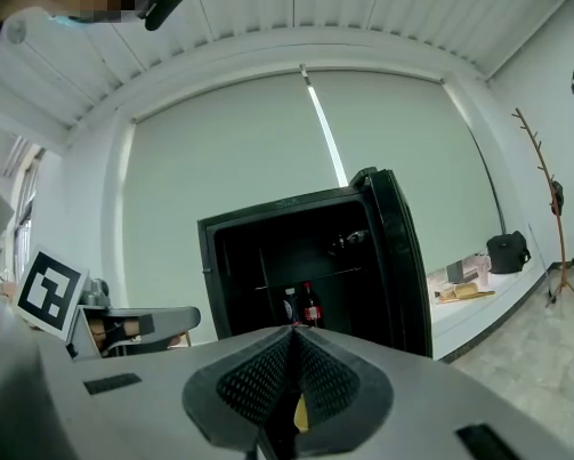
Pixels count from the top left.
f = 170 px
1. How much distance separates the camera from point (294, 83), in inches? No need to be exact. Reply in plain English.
Along the camera's viewing axis, point (294, 83) is 49in out.
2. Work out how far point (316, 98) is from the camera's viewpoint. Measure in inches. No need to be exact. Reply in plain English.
Measured from the camera, point (316, 98) is 47in away.
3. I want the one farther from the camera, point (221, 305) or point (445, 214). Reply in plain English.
Depth comparison of point (221, 305) and point (445, 214): the farther is point (445, 214).
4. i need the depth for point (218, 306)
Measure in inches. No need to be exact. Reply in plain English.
The estimated depth of point (218, 306) from the camera is 12in.
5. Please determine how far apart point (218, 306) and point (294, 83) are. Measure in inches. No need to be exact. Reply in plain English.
As the crow flies, point (218, 306) to point (294, 83) is 67in.
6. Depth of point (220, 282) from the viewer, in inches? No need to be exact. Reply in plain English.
From the viewpoint of this photo, point (220, 282) is 13in away.
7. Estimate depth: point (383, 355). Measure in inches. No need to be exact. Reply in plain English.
The z-distance from the camera to point (383, 355) is 2in.
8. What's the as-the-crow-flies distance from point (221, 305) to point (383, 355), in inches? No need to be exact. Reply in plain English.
Taking depth into account, point (221, 305) and point (383, 355) are 13in apart.
